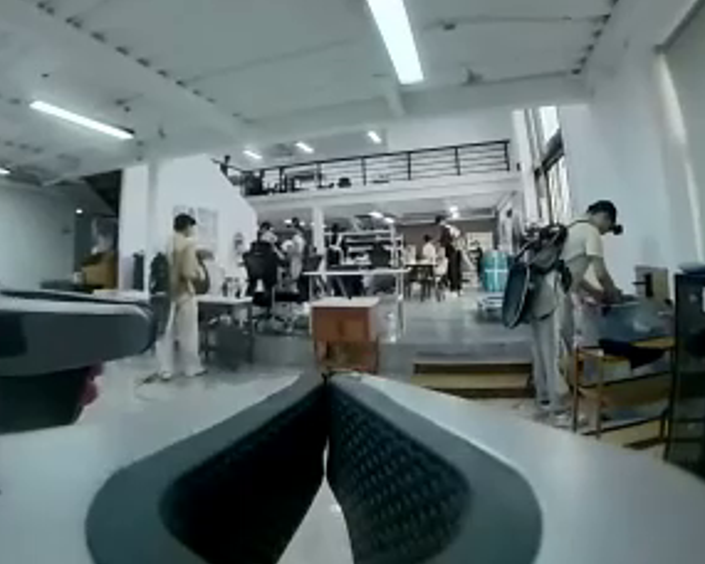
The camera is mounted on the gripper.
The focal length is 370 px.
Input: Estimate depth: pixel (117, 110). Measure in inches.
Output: Its depth is about 134.6 inches.
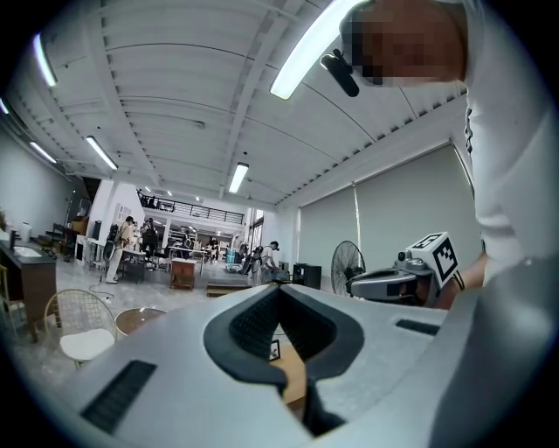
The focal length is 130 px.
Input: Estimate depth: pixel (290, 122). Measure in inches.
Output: Its depth is about 62.4 inches.
